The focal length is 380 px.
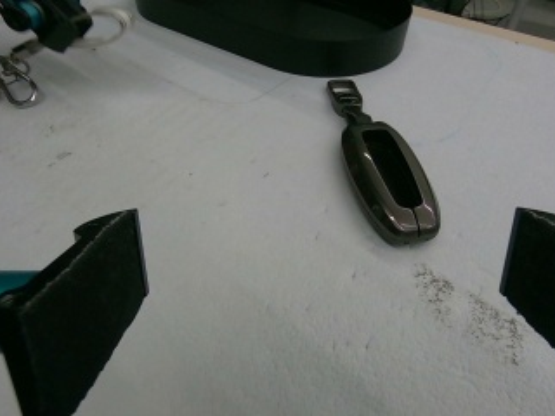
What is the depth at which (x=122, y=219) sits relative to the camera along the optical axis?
0.081 meters

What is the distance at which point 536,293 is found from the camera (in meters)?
0.083

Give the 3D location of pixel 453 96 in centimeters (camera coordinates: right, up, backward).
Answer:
(13.1, 8.4, -27.8)

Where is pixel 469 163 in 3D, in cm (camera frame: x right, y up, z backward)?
(11.7, 2.7, -22.7)

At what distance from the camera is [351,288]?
6.65 inches

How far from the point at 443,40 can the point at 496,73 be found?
6.6 centimetres

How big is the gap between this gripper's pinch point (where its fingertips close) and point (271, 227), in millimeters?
82

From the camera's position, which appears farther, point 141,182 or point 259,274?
point 141,182

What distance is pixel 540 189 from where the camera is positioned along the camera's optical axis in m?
0.211

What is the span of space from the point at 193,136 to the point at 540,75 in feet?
0.921

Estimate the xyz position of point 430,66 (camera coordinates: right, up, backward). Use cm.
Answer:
(12.8, 11.7, -31.0)

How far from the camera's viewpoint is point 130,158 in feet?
0.756

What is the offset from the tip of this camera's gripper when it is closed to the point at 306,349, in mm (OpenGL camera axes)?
(1, -50, -38)

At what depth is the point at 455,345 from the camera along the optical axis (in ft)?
0.495

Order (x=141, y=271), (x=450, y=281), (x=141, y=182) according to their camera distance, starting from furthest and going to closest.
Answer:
(x=141, y=182) > (x=450, y=281) > (x=141, y=271)

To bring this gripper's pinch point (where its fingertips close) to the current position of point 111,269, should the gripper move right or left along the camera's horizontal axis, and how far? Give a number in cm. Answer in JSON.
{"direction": "left", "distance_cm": 4.4}

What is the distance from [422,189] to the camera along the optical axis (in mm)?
187

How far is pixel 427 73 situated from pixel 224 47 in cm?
17.1

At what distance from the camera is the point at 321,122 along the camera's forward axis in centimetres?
25.5

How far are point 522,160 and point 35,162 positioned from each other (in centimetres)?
29.7

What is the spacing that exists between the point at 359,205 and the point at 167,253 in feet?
0.336

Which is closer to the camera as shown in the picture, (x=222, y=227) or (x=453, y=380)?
(x=453, y=380)

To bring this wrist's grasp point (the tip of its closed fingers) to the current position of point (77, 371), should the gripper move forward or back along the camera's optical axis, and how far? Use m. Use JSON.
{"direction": "back", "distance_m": 0.048}

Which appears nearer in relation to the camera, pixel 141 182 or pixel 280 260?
pixel 280 260

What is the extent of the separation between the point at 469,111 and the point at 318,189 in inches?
5.41

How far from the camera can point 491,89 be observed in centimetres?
28.6

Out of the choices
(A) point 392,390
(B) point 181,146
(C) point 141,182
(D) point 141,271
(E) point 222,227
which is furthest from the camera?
(B) point 181,146
